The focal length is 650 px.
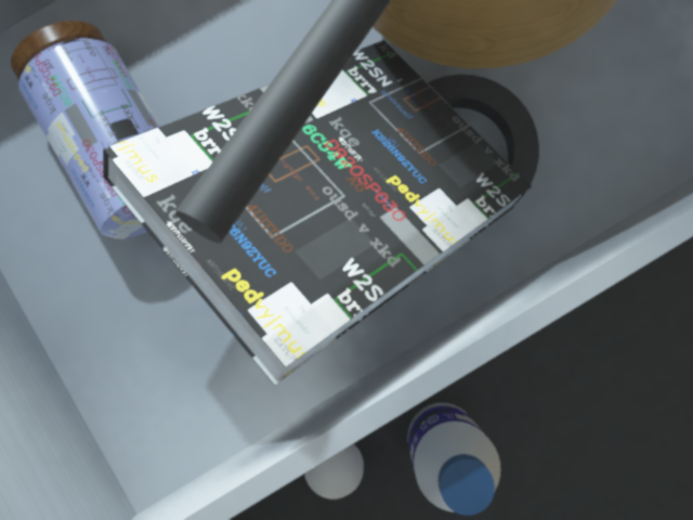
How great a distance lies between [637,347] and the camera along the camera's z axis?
0.488 metres

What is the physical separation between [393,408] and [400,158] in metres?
0.165

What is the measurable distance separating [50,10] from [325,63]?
0.347 m

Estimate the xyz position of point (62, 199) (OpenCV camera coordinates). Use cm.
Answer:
(-21.9, -4.6, 51.2)

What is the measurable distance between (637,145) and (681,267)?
99 millimetres

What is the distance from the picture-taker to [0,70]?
1.710ft

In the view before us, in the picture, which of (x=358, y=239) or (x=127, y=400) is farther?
(x=127, y=400)

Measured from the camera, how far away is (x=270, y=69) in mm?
512

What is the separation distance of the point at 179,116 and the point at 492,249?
0.863ft

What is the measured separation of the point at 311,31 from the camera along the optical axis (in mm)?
289

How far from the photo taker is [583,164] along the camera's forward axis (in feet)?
1.626

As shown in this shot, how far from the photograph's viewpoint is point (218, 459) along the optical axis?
49.2 centimetres

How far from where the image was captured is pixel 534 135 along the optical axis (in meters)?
0.475

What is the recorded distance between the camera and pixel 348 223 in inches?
14.68

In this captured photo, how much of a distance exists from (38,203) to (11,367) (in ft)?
0.438

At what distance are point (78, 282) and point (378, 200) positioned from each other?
0.258 m

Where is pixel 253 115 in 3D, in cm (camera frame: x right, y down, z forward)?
(-3.8, -6.0, 27.3)

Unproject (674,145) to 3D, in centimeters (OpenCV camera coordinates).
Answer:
(25.2, -8.8, 49.4)

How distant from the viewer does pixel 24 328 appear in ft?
1.618
